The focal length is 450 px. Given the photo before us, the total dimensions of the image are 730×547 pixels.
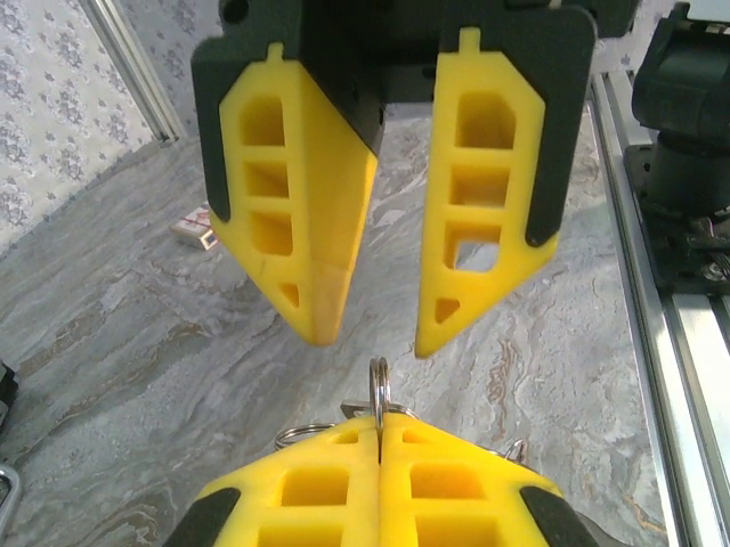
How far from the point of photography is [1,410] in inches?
13.72

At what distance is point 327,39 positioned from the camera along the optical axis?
10.2 cm

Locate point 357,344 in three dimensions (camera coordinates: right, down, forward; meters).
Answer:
(-0.010, 0.054, 0.343)

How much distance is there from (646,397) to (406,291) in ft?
0.602

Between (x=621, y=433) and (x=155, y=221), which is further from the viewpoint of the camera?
(x=155, y=221)

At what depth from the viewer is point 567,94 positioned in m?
0.077

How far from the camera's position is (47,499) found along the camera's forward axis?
0.983ft

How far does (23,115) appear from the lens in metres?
0.616

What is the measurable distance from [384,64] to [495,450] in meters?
0.223

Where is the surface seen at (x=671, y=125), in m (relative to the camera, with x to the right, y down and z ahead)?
(0.208, -0.103, 0.306)

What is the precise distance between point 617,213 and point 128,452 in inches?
17.22

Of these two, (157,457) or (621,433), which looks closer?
(621,433)

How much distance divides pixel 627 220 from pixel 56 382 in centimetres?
51.1

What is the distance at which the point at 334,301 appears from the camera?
0.115 m

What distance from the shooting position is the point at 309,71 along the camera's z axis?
9.4 cm

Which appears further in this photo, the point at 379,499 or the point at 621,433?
the point at 621,433

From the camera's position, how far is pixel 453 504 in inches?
2.37

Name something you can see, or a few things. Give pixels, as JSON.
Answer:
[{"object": "keyring", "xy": [379, 389]}]
